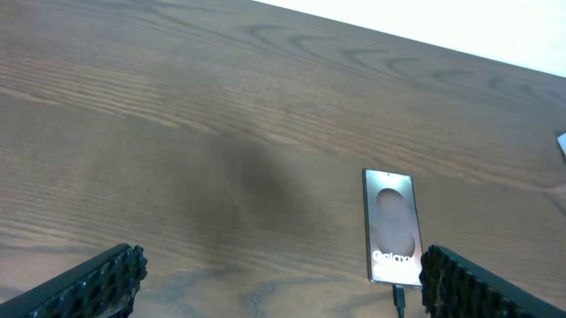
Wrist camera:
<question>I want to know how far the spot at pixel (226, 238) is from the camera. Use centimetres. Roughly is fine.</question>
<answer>36 centimetres</answer>
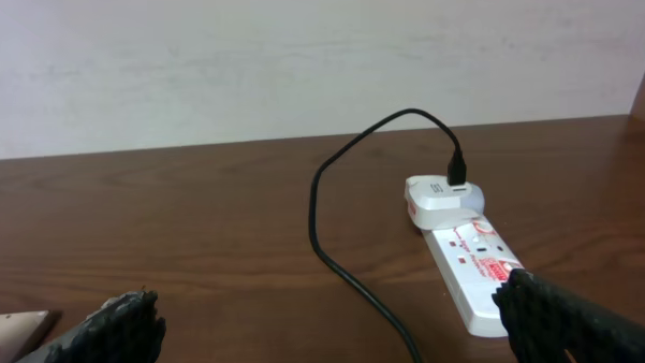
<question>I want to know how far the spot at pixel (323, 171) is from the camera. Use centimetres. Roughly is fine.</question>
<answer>50 centimetres</answer>
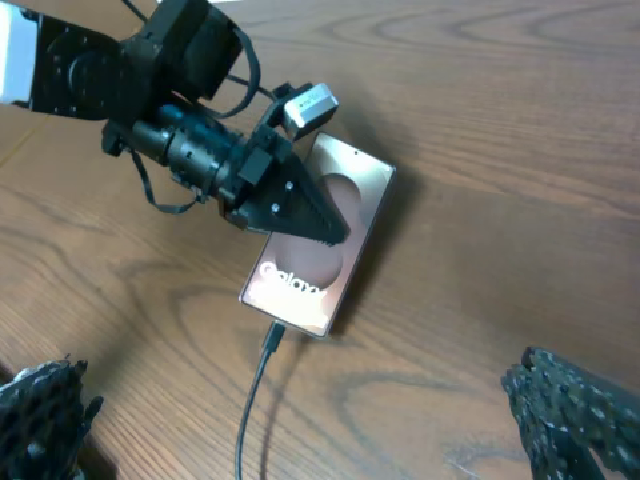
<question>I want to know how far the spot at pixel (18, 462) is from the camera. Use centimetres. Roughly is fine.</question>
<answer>7 centimetres</answer>
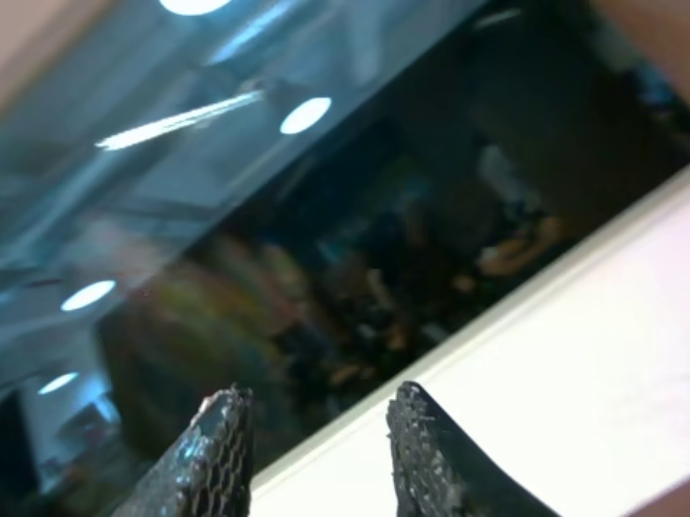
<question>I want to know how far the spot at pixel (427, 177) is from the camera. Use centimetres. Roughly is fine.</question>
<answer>185 centimetres</answer>
